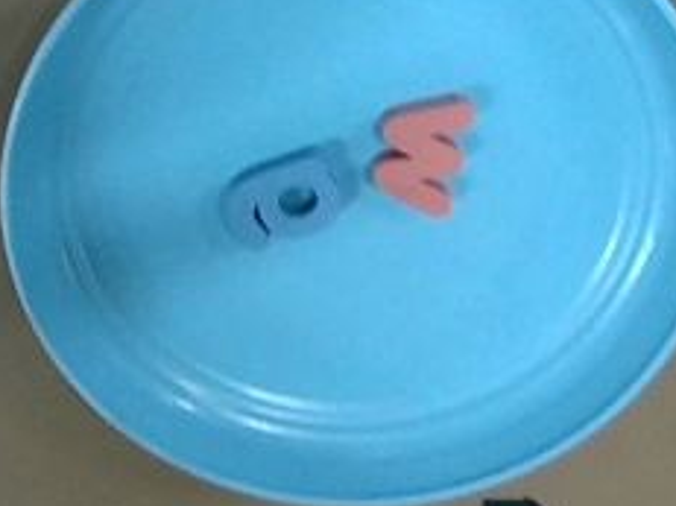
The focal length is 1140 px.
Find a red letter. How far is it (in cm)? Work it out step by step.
Pixel: (422, 150)
Opposite edges: (405, 204), (434, 96)
Apparent span = √((434 - 405)² + (204 - 96)²) = 112 px
True span ≈ 3.2 cm
Distance = focal length · true span / apparent span = 1140 · 3.2 / 112 = 32.6 cm
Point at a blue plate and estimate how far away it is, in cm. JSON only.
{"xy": [542, 282], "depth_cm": 33.4}
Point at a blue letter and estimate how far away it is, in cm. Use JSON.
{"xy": [285, 200], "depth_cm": 32.8}
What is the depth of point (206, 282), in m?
0.340
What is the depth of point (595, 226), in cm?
32.6
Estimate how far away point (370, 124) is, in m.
0.320
